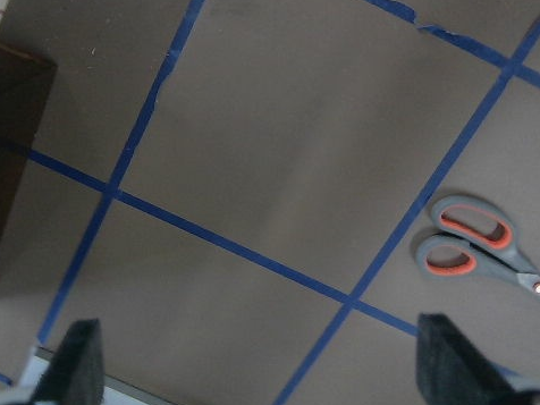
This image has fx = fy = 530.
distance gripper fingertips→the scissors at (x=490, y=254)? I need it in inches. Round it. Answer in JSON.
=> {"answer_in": 14}
